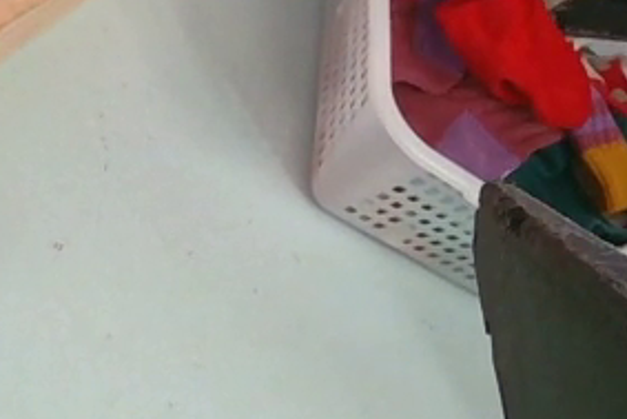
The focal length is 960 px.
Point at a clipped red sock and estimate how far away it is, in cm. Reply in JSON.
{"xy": [523, 58], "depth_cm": 53.4}
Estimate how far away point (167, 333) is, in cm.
44.4
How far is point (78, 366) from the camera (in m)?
0.41
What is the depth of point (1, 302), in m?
0.40
